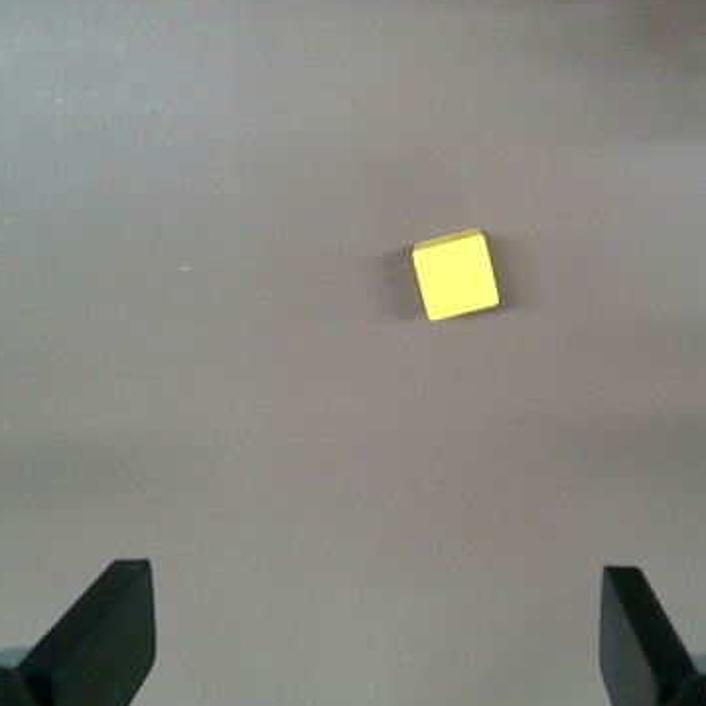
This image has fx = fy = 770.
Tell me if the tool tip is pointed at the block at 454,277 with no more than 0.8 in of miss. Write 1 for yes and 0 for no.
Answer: 0
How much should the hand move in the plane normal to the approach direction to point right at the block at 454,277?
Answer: right by 1.1 in, up by 1.5 in
